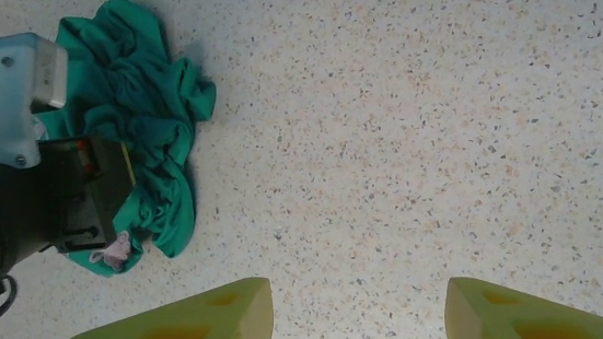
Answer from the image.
What's the approach-axis offset to the cloth located at [135, 97] from the fingertips in mm? A rough figure will do. Say it as you would aloud.
Answer: Two hundred forty-four millimetres
